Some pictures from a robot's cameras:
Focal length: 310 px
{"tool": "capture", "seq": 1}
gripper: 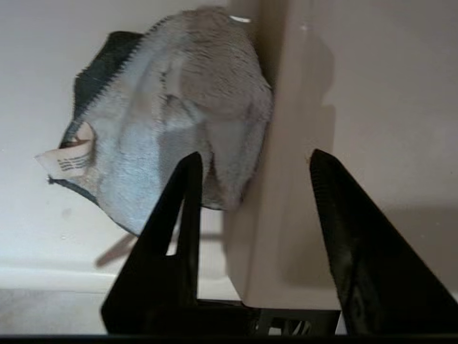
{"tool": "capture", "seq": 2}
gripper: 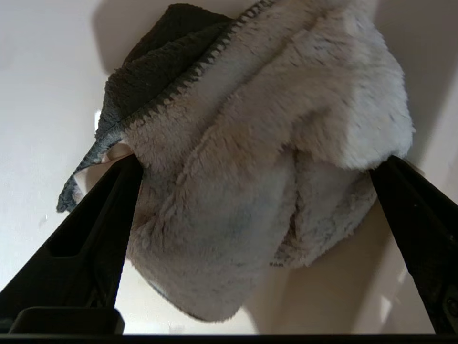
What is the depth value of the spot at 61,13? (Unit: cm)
13.3 cm
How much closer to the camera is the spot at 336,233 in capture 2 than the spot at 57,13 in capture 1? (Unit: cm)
5.6 cm
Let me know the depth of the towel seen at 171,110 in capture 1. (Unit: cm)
15.6 cm
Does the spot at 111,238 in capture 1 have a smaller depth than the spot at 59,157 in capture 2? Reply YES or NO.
NO
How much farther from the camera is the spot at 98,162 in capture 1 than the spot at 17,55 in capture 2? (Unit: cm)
4.2 cm
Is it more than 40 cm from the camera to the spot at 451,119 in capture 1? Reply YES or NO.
NO
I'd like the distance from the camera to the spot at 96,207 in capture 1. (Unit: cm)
23.0 cm
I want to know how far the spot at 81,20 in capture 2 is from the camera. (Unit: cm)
13.4 cm
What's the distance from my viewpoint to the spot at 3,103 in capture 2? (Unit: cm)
13.8 cm
